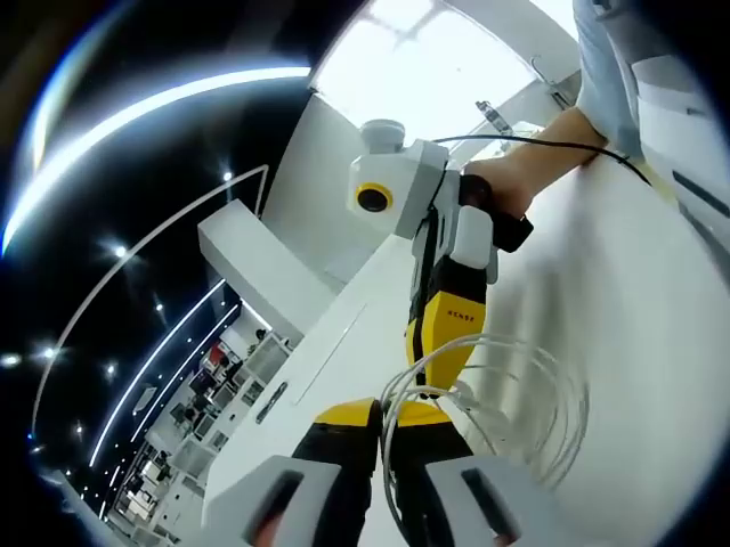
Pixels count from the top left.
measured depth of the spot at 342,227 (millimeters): 3031
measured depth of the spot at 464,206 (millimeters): 124
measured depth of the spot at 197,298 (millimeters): 3767
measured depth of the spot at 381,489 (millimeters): 128
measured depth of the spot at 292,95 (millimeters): 1917
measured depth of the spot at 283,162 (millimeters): 2723
